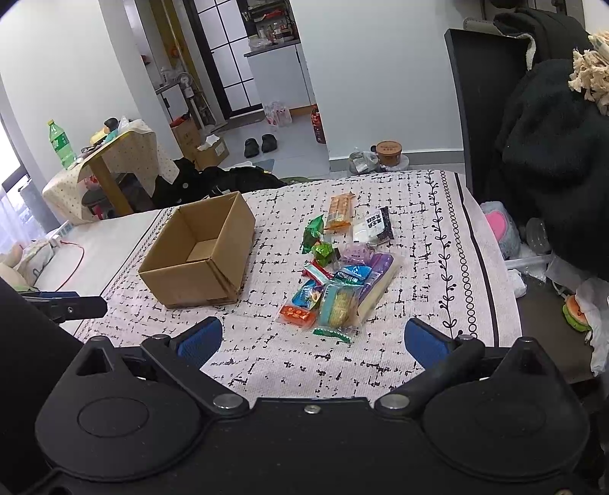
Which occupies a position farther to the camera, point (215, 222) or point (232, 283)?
point (215, 222)

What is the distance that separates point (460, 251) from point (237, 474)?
41.7cm

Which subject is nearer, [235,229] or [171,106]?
[235,229]

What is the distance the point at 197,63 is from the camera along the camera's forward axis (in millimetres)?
2576

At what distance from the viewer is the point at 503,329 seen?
10.50 inches

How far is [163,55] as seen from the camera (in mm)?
2352

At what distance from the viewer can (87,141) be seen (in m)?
1.455

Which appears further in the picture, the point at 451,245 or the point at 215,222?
the point at 215,222

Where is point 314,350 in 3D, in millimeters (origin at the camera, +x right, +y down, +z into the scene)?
(1, 119, 327)

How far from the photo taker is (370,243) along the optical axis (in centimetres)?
43.7

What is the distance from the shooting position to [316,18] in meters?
1.006

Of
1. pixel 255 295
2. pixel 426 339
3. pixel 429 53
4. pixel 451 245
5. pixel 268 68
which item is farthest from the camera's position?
pixel 268 68

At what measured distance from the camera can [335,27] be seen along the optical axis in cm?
103.0

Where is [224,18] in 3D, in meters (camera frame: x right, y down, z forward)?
(-0.968, -2.538, 2.205)

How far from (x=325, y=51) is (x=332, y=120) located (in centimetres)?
38.9

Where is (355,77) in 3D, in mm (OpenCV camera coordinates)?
(211, -857, 1205)

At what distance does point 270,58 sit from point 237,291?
8.211 ft

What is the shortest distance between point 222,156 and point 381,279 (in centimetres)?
208.3

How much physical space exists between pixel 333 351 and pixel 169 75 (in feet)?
11.084

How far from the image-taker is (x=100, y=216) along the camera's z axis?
4.430 ft

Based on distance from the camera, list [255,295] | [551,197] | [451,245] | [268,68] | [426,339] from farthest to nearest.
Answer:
[268,68] > [255,295] > [451,245] > [551,197] > [426,339]

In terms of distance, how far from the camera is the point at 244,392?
0.283 m

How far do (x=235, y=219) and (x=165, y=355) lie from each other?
1.391 ft
